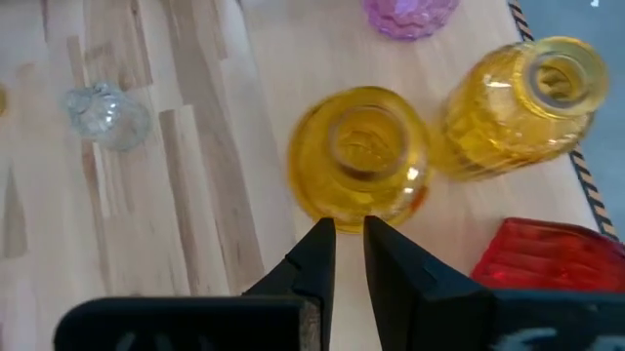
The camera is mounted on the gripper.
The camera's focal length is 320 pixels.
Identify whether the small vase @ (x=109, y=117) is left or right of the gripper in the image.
left
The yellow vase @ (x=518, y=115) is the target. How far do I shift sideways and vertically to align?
3.2 inches right / 1.2 inches up
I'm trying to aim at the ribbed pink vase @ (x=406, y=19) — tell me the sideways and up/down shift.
1.9 inches right / 3.2 inches up
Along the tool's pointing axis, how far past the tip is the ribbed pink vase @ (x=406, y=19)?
5.6 inches
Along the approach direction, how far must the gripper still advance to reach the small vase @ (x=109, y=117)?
9.9 inches
